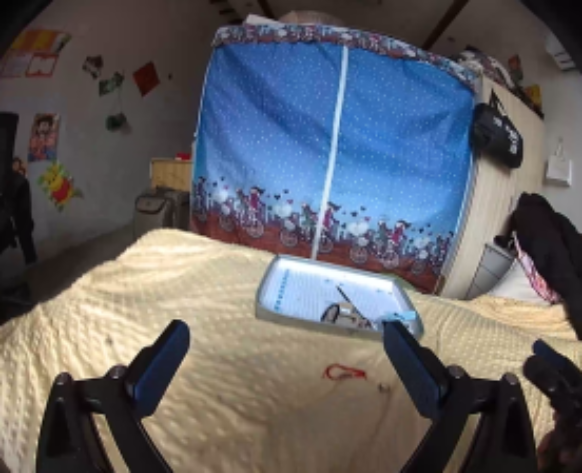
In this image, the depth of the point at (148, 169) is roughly two hundred twenty-three centimetres.
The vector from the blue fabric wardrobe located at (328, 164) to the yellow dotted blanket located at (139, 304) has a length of ninety-nine centimetres.
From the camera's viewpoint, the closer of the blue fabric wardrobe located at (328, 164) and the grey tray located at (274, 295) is the grey tray.
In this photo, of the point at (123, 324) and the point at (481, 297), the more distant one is the point at (481, 297).
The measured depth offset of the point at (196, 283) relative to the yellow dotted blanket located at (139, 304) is twelve centimetres.
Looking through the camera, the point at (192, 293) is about forty centimetres away.
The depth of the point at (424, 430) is nineteen centimetres.
